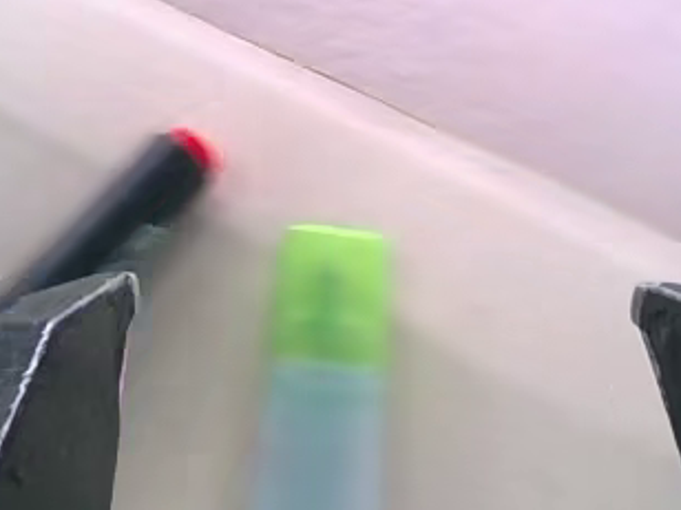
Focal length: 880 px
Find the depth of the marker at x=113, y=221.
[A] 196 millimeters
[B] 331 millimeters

A

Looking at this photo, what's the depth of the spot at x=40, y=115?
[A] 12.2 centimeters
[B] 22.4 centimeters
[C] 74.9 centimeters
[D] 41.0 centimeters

B

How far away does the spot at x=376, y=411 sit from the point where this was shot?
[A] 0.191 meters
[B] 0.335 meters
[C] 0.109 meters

A

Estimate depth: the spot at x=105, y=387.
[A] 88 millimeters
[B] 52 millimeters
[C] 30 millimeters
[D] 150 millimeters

A

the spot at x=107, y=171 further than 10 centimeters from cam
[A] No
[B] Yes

B

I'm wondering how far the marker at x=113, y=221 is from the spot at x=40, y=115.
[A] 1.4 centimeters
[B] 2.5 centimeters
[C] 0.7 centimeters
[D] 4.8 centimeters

D

